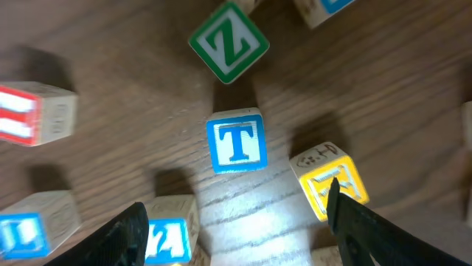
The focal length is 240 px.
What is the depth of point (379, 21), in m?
0.141
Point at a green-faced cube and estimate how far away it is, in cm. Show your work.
Location: (230, 43)
Opposite edges: (208, 19), (249, 66)
Size in pixels = sqrt((249 - 208)**2 + (66 - 19)**2) = 62 px
True size ~ 3.0 cm
Distance = focal length * true size / size in pixels = 240 * 3.0 / 62 = 11.6 cm
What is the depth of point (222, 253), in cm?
17.8
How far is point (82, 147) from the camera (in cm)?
16.4
